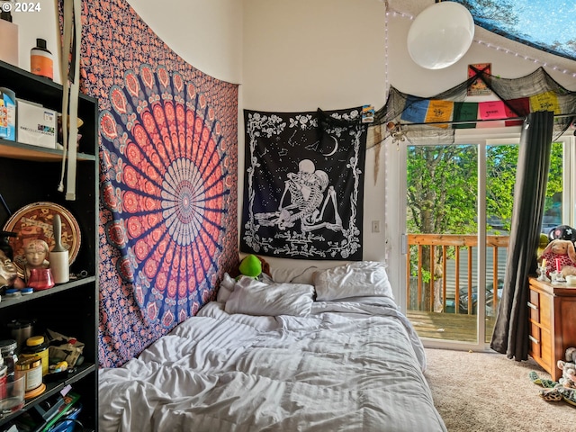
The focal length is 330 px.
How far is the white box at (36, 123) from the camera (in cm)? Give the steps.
Opposite edges: (36, 103), (36, 146)
Real size: about 12.1 cm
Apparent size = 146 - 103 = 43 px
Depth = focal length * real size / apparent size = 330 * 12.1 / 43 = 92.9 cm
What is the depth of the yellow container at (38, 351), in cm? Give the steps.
Opposite edges: (43, 336), (43, 375)
Real size: about 11.6 cm
Apparent size = 375 - 336 = 39 px
Depth = focal length * real size / apparent size = 330 * 11.6 / 39 = 98.2 cm
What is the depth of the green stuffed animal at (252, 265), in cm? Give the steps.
Opposite edges: (251, 254), (251, 277)
Real size: about 19.5 cm
Apparent size = 277 - 254 = 23 px
Depth = focal length * real size / apparent size = 330 * 19.5 / 23 = 279.8 cm
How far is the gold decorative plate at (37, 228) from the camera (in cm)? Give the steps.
Opposite edges: (2, 228), (80, 228)
Real size: about 25.0 cm
Apparent size = 80 - 2 = 78 px
Depth = focal length * real size / apparent size = 330 * 25.0 / 78 = 105.8 cm
